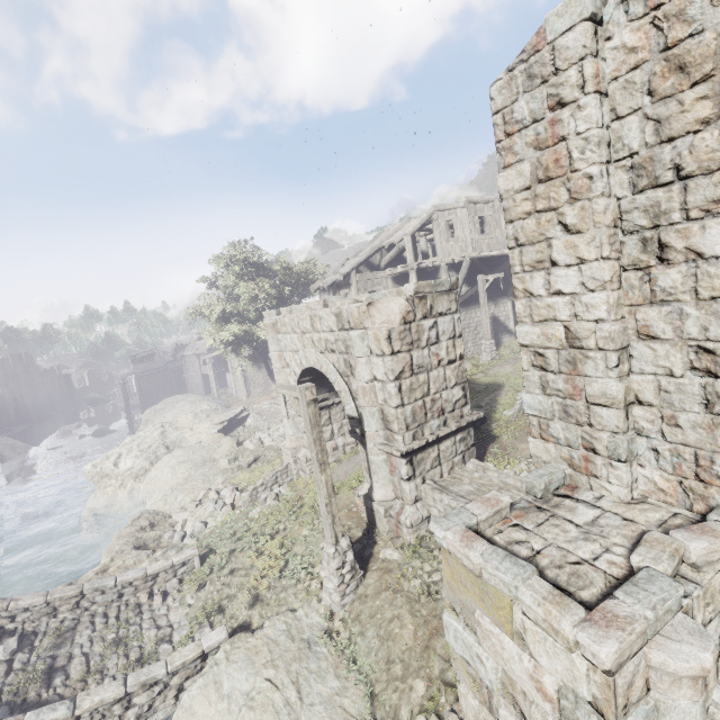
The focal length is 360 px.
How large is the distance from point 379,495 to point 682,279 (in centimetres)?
744

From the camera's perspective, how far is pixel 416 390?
8.68 m

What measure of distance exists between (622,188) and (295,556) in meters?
10.5

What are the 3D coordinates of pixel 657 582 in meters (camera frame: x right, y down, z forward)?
(2.59, 1.93, 3.13)

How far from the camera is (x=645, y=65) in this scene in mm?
3715

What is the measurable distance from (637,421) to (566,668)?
2967mm

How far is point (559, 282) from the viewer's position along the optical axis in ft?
15.4

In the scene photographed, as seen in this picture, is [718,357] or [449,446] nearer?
[718,357]

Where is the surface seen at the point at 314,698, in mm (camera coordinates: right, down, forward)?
(-804, 5968, 6355)

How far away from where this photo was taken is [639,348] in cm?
434

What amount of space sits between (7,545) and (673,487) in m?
28.4

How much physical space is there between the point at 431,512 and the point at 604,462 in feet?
16.0

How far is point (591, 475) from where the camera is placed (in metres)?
4.94

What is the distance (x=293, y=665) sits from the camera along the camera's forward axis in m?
6.97

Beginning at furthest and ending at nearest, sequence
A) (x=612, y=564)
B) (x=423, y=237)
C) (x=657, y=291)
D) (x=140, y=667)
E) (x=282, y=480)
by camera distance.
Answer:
1. (x=423, y=237)
2. (x=282, y=480)
3. (x=140, y=667)
4. (x=657, y=291)
5. (x=612, y=564)

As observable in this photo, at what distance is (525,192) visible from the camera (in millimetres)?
4777

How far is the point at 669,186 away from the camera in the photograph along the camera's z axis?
3768mm

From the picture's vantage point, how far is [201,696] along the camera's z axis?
6.81 meters

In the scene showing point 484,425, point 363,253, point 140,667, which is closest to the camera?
point 140,667

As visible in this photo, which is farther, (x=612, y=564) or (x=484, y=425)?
(x=484, y=425)

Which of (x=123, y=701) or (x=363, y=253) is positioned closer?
(x=123, y=701)

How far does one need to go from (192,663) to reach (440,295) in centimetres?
978

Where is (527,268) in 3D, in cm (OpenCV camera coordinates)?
(233, -128, 502)
